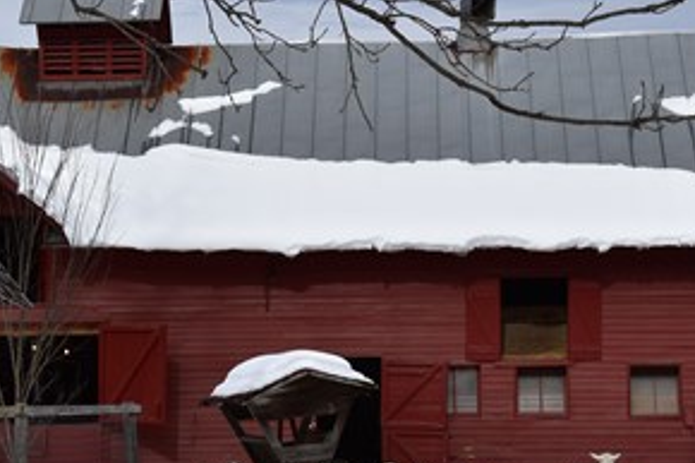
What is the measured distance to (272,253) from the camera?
30.4m

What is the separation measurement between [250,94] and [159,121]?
2.39m

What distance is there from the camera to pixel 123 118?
34104mm

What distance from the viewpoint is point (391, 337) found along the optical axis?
1200 inches

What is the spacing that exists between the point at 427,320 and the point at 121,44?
10.9 meters

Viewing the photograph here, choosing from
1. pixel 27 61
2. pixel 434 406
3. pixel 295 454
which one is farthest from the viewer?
pixel 27 61

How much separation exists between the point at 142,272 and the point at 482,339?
7320 millimetres

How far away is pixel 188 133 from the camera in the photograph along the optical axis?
33.6m

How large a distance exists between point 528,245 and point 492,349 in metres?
2.42

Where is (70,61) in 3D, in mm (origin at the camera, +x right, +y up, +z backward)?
(-6751, 4139, -35579)

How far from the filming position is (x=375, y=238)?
2973 centimetres

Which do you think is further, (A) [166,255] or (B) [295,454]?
(A) [166,255]

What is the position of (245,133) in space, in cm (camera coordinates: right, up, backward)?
(-235, 225, -3355)

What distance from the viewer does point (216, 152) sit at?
1292 inches

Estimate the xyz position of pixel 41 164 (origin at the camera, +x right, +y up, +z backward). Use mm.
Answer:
(-6516, 1428, -30961)

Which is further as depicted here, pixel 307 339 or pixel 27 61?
pixel 27 61

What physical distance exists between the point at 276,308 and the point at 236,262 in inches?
50.9

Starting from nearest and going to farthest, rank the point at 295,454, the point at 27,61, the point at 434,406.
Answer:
the point at 295,454
the point at 434,406
the point at 27,61

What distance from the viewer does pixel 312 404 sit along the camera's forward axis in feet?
74.7

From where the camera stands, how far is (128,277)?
30.6 metres

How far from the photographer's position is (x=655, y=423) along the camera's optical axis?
30.0 m

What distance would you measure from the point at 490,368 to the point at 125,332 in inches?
300
